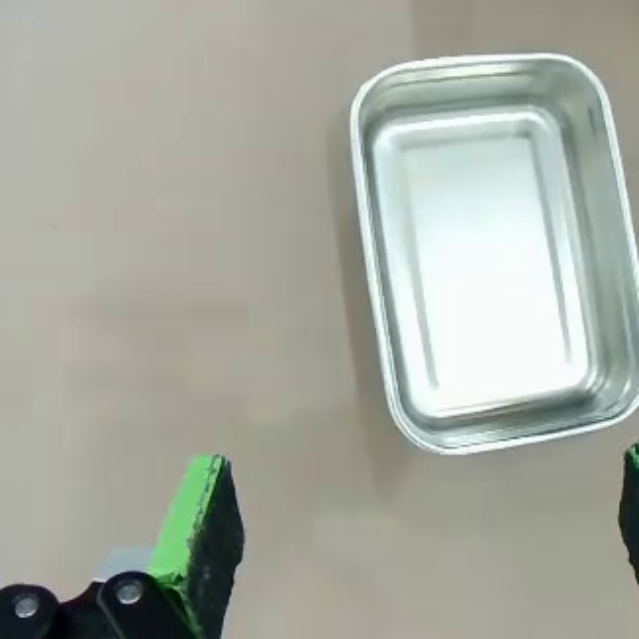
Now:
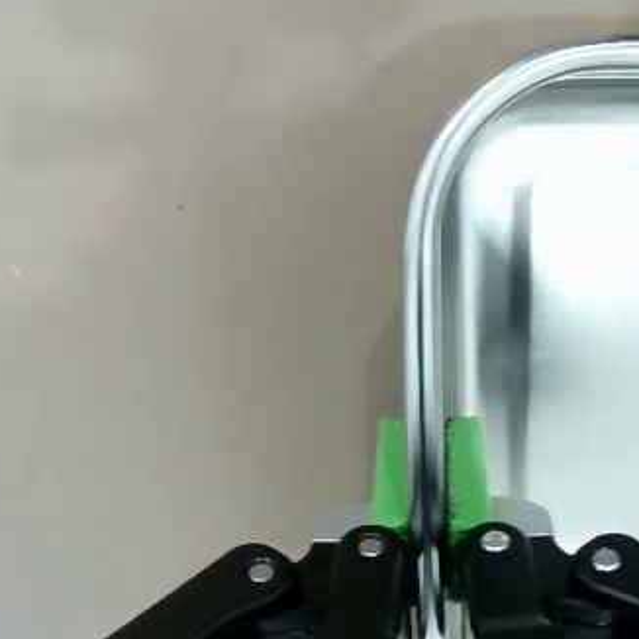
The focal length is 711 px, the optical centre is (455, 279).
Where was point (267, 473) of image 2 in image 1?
[268, 290]
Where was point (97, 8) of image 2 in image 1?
[200, 97]
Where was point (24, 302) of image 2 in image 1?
[160, 218]
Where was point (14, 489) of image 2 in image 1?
[138, 318]
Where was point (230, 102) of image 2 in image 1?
[255, 130]
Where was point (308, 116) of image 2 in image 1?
[285, 133]
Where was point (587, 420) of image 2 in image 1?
[411, 252]
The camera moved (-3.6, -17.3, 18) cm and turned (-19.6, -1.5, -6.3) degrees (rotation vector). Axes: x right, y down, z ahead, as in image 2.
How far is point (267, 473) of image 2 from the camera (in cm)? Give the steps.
In image 1: (268, 290)
Lens distortion: too large to triangulate
Depth by eye ≈ 16.3 cm
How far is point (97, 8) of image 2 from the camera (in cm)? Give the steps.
In image 1: (200, 97)
Lens distortion: too large to triangulate
Depth by eye ≈ 13.1 cm
